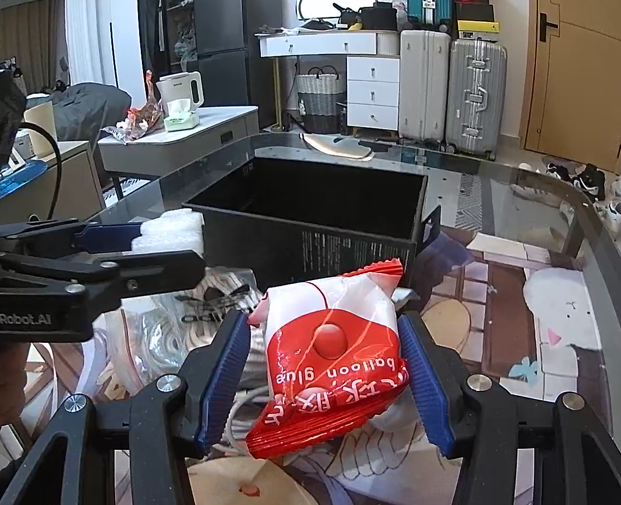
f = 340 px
1. What depth does the camera see the balloon glue packet located at column 335, row 350 at? Answer in cm.
Approx. 10 centimeters
2. What depth does the camera see the point at column 332, row 494 at? Answer in cm.
Approx. 14 centimeters
3. What depth does the camera see the point at column 336, row 357 at? Answer in cm.
Approx. 10 centimeters
4. What depth does the camera see the point at column 378, row 37 at? Answer in cm.
Approx. 170 centimeters
